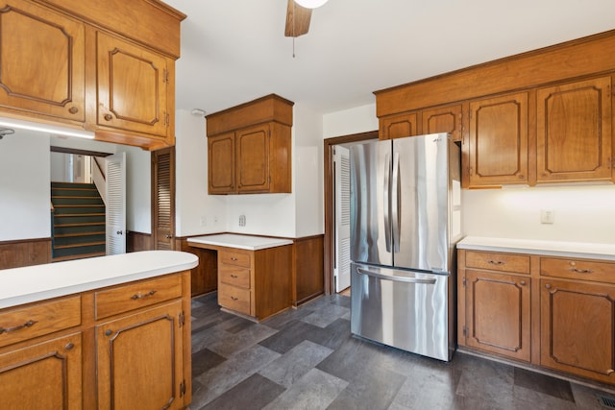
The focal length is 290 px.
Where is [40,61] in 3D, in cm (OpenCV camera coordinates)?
(-127, -68, 138)

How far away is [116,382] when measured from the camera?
4.63ft

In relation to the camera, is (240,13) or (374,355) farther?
(374,355)

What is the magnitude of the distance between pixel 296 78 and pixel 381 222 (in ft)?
5.20

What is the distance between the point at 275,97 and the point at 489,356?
10.4 ft

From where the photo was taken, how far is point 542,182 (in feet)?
7.53

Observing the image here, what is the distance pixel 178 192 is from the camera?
3711mm

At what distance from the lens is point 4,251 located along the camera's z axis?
10.4 feet

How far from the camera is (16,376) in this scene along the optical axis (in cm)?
114

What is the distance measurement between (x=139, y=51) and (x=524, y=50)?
2767mm

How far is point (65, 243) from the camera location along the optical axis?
5.16m

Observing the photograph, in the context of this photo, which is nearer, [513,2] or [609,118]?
[513,2]

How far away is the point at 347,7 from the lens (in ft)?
5.77

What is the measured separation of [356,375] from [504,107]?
2.47 metres

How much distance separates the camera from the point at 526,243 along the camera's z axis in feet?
7.92

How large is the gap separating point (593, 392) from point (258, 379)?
228 cm

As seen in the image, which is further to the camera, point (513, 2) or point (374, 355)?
point (374, 355)

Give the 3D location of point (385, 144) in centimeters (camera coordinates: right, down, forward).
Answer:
(68, -52, 249)

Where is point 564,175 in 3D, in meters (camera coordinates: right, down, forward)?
(1.97, -0.23, 2.21)

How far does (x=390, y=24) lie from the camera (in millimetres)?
1933

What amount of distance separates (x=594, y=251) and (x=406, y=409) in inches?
66.2
